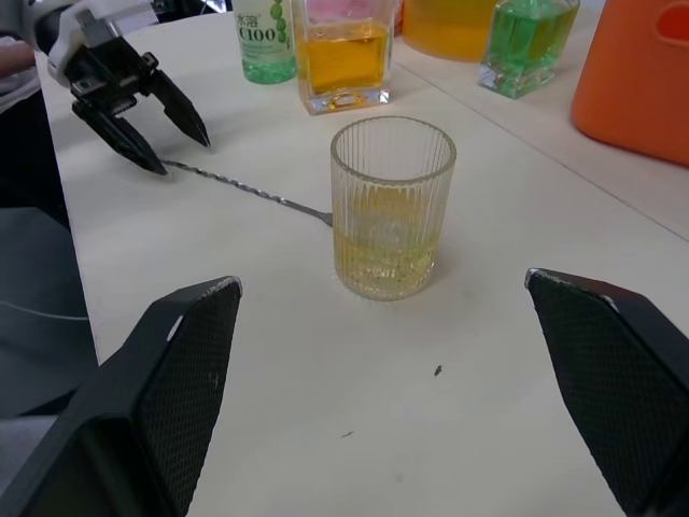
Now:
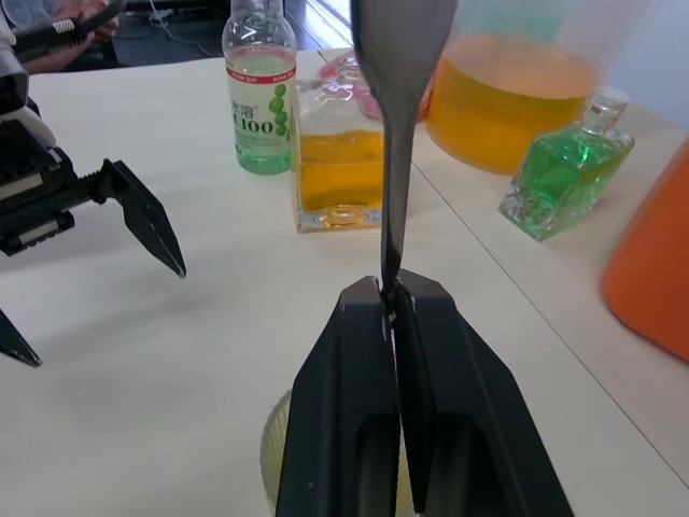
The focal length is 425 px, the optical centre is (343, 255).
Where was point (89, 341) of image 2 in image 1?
[159, 196]
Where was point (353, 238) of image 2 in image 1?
[358, 114]
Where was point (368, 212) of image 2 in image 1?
[367, 94]
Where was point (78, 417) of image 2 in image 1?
[166, 239]
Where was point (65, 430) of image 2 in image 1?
[158, 247]
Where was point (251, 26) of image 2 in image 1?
out of view
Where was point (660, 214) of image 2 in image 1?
[605, 29]
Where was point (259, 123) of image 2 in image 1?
[264, 30]
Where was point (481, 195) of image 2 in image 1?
[459, 77]
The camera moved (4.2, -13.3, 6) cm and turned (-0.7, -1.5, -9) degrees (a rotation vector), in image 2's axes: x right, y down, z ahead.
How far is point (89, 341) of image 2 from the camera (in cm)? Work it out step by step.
Match in image 1: (159, 196)
Lens distortion: small
With the camera's turn undone = (159, 196) rotated by (0.7, 1.5, 9) degrees = (183, 164)
Shift in y = 164 - 341 = -177 px
Pixels from centre = 164 - 255 = -91 px
Depth = (focal length * move down - pixels from centre * move ahead) / shift = (425 * (-13.3) - (-91) * 6) / (-177) = (-5652.5 - (-546)) / (-177) = -5106.5 / (-177) = 28.9 cm
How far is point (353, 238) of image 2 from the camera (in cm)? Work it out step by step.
Match in image 1: (358, 114)
Lens distortion: small
With the camera's turn undone = (358, 114) rotated by (0.7, 1.5, 9) degrees = (392, 113)
Shift in y = 113 - 238 = -125 px
Pixels from centre = 113 - 255 = -142 px
Depth = (focal length * move down - pixels from centre * move ahead) / shift = (425 * (-13.3) - (-142) * 6) / (-125) = (-5652.5 - (-852)) / (-125) = -4800.5 / (-125) = 38.4 cm
